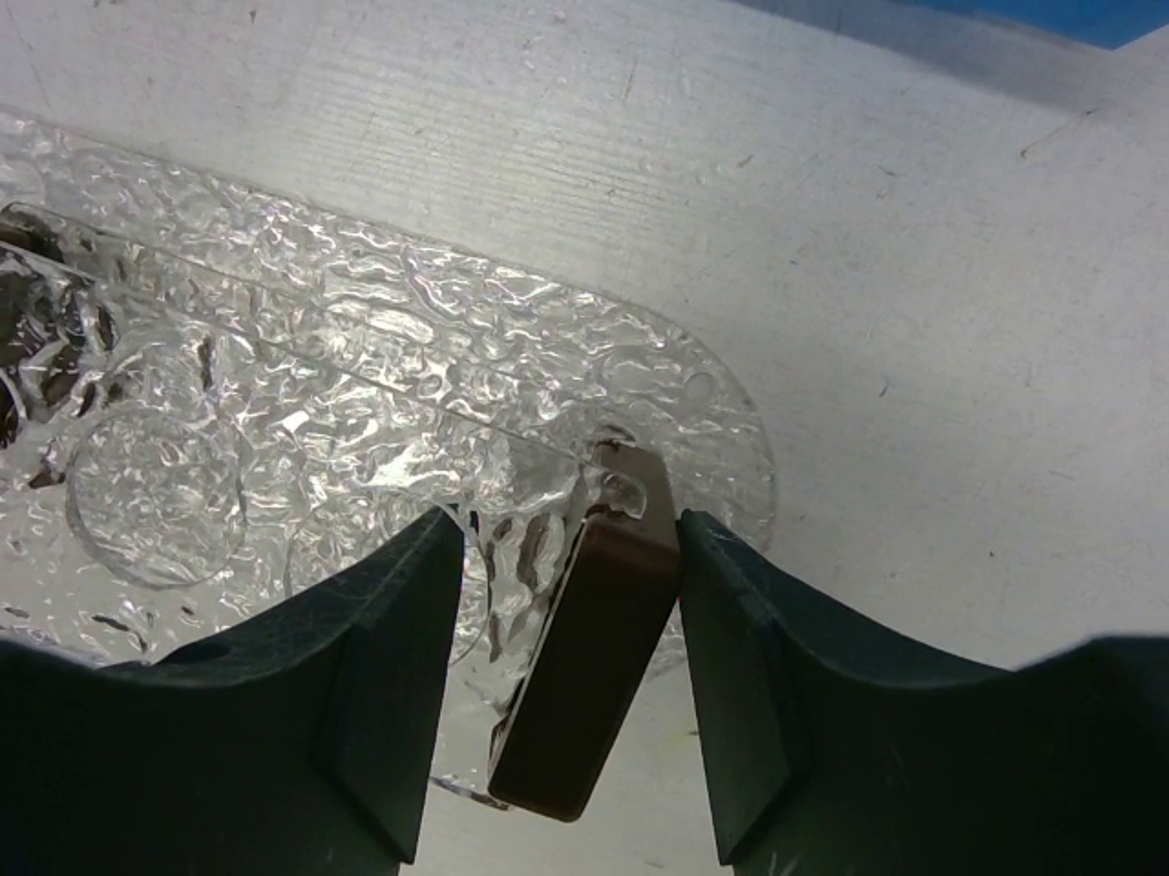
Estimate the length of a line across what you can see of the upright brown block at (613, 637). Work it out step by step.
Real size: about 2.0 cm
Edge pixels: (546, 614), (653, 652)
Size in the image = sqrt((653 - 546)^2 + (652 - 614)^2) = 114 px
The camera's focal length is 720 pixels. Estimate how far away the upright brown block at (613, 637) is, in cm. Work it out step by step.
Depth = focal length * real size / size in the image = 720 * 2.0 / 114 = 12.6 cm
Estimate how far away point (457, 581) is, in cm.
14.3
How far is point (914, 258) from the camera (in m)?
0.188
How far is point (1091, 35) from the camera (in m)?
0.152
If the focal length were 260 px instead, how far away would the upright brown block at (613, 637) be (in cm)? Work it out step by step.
Depth = focal length * real size / size in the image = 260 * 2.0 / 114 = 4.6 cm
